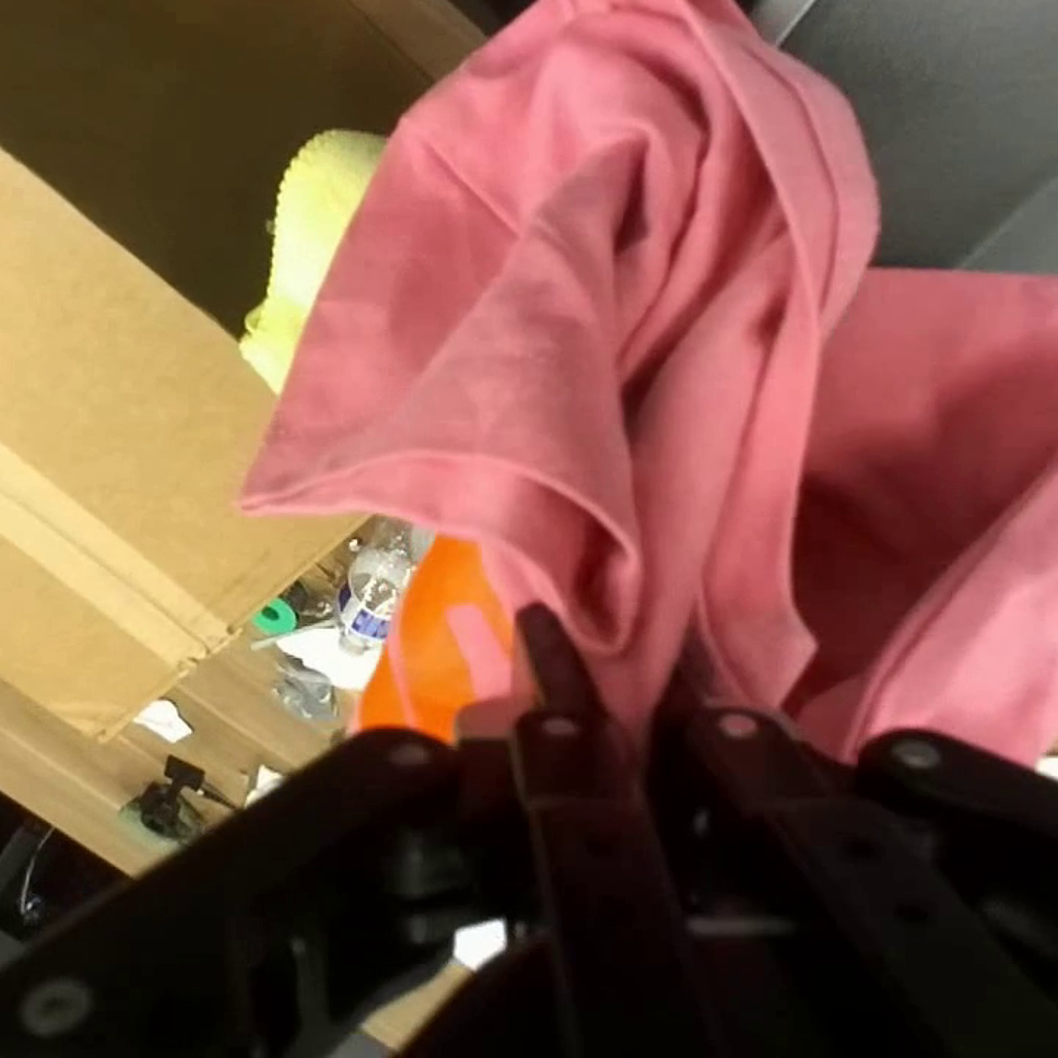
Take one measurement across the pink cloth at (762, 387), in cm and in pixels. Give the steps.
Physical size ≈ 8.2 cm
Opposite edges: (598, 682), (873, 188)
Apparent size = sqrt((873 - 598)^2 + (682 - 188)^2) = 565 px
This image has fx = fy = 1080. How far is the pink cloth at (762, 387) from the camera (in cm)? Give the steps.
Depth = focal length * physical size / apparent size = 1080 * 8.2 / 565 = 15.7 cm
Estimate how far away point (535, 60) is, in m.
0.191
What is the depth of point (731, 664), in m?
0.144
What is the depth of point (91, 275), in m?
0.418
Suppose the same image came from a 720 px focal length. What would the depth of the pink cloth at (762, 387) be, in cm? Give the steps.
Depth = focal length * physical size / apparent size = 720 * 8.2 / 565 = 10.4 cm
